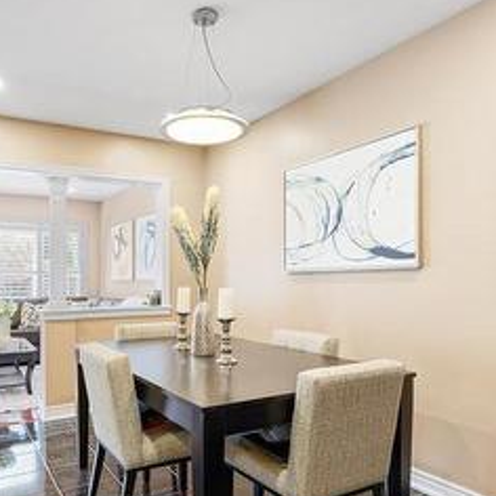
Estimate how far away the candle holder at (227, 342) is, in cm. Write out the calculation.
Edge pixels: (224, 318), (227, 366)
Actual span ≈ 25.4 cm
Span in pixels = √((227 − 224)² + (366 − 318)²) = 48 px
Focal length ≈ 450 px
Depth = focal length × actual span / span in pixels = 450 × 25.4 / 48 = 238.1 cm
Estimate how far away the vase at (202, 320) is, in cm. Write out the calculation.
Edge pixels: (205, 291), (207, 357)
Actual span ≈ 36.7 cm
Span in pixels = √((207 − 205)² + (357 − 291)²) = 66 px
Depth = focal length × actual span / span in pixels = 450 × 36.7 / 66 = 250.2 cm
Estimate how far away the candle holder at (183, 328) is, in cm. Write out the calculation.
Edge pixels: (183, 310), (183, 352)
Actual span ≈ 26.8 cm
Span in pixels = 352 − 310 = 42 px
Depth = focal length × actual span / span in pixels = 450 × 26.8 / 42 = 287.1 cm
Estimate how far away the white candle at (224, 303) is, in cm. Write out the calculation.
Edge pixels: (225, 287), (225, 320)
Actual span ≈ 17.3 cm
Span in pixels = 320 − 287 = 33 px
Depth = focal length × actual span / span in pixels = 450 × 17.3 / 33 = 235.9 cm
